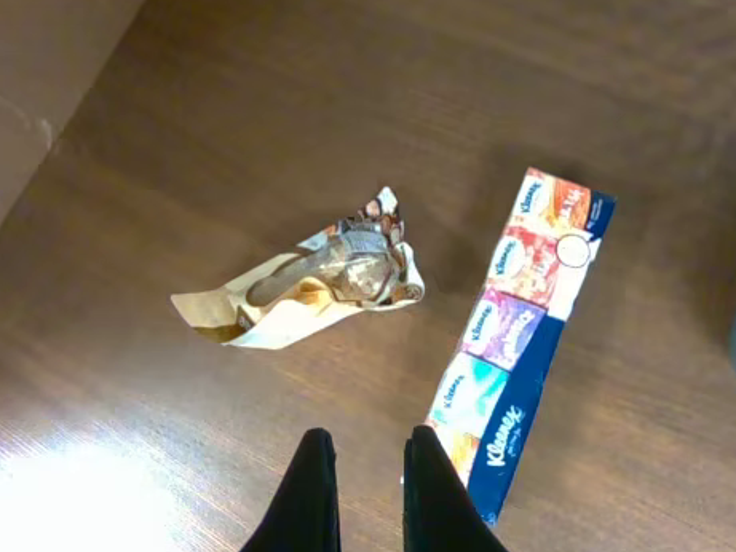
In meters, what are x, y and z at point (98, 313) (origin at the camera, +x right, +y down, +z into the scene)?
(-0.263, 0.037, 0.519)

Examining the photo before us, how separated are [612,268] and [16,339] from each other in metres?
0.571

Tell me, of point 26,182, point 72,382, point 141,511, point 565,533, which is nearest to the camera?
point 565,533

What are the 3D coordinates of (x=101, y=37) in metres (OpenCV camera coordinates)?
(-0.290, -0.260, 0.577)

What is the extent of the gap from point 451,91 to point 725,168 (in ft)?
0.854

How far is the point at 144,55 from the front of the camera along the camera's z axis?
0.586m

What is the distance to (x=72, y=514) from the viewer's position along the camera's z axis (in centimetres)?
47.7

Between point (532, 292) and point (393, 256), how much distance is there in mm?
120

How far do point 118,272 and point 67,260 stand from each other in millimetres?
60

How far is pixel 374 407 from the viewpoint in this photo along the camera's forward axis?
45.0 centimetres

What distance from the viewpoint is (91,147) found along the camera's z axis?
568 mm

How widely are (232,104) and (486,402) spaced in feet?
1.299

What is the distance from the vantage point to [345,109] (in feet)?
1.719

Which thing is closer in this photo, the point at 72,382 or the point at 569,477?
the point at 569,477

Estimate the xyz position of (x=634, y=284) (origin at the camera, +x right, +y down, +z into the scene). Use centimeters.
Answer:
(23.0, 0.8, 43.3)

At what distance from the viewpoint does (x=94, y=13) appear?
55.9cm

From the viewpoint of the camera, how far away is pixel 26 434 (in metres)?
0.503

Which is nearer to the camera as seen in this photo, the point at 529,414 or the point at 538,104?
the point at 529,414

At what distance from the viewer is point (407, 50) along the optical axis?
528 millimetres

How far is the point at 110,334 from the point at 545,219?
415 millimetres

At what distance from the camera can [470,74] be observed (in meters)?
0.508

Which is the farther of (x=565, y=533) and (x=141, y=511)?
(x=141, y=511)

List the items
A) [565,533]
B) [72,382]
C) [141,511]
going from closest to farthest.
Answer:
[565,533]
[141,511]
[72,382]
